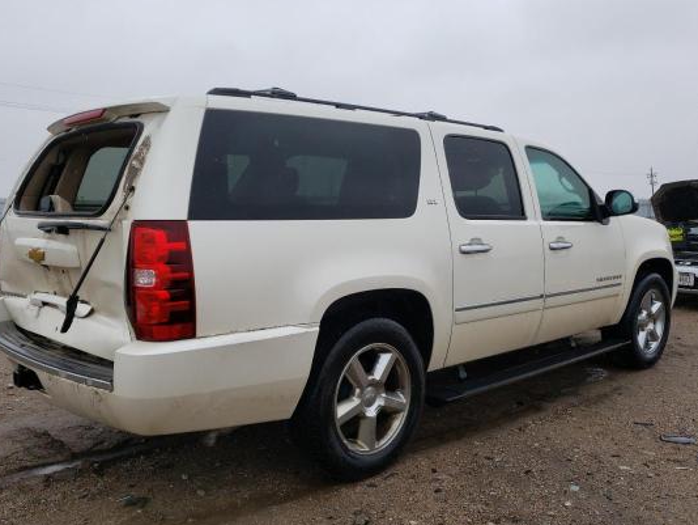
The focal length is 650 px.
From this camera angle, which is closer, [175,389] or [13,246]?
[175,389]

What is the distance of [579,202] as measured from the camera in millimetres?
4946

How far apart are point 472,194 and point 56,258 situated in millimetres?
2372

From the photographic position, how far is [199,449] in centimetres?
383

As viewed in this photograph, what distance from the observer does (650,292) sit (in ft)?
18.6

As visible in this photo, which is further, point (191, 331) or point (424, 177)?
point (424, 177)

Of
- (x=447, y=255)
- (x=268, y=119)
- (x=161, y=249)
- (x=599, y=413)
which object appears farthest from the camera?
(x=599, y=413)

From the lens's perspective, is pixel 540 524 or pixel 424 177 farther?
pixel 424 177

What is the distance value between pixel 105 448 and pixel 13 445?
1.83 feet

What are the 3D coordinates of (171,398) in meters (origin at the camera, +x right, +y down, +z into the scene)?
(-0.73, 0.56, 2.64)

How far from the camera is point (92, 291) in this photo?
9.56 feet

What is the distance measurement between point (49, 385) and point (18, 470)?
34.3 inches

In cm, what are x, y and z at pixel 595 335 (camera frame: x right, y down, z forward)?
(261, 78, 690)

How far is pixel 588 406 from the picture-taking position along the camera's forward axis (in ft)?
15.5

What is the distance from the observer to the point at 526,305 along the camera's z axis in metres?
4.22

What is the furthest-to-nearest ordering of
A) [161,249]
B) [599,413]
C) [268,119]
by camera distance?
[599,413]
[268,119]
[161,249]

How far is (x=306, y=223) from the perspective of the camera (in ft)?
10.1

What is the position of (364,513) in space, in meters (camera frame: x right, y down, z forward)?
(0.07, 1.20, 3.07)

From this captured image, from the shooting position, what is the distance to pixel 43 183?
3.75m

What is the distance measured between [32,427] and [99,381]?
1873 millimetres

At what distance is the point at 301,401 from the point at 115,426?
87 centimetres

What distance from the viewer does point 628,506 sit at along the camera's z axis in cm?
316

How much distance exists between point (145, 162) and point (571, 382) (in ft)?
13.1
